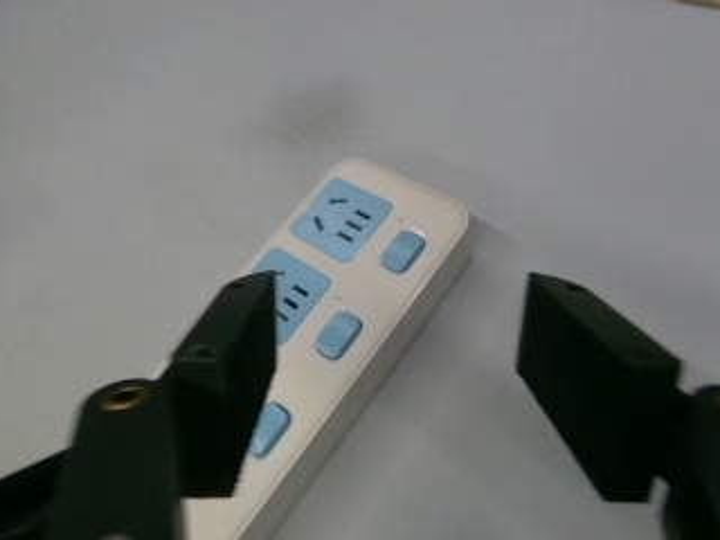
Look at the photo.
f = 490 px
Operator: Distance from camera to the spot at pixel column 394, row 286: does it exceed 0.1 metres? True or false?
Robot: True
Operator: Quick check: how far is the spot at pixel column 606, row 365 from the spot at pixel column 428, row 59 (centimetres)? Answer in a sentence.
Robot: The distance separating the spot at pixel column 606, row 365 and the spot at pixel column 428, row 59 is roughly 25.1 centimetres.
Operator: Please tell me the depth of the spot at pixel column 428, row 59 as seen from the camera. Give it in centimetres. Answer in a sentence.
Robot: Along the camera's viewing axis, the spot at pixel column 428, row 59 is 28.5 centimetres out.
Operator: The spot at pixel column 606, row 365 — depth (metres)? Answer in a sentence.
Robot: The spot at pixel column 606, row 365 appears at a camera distance of 0.074 metres.
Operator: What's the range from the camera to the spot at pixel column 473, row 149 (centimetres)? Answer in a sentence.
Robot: The spot at pixel column 473, row 149 appears at a camera distance of 24.7 centimetres.
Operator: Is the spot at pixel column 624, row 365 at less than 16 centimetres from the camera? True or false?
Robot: True
